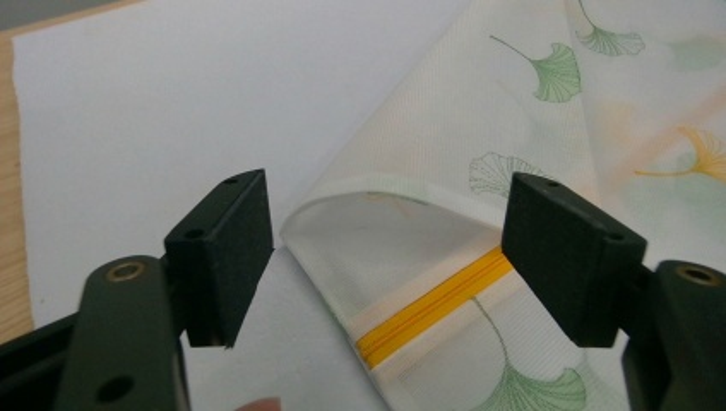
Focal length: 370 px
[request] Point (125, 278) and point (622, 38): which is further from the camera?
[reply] point (622, 38)
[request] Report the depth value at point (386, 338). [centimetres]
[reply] 15.0
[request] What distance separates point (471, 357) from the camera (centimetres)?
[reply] 14.9
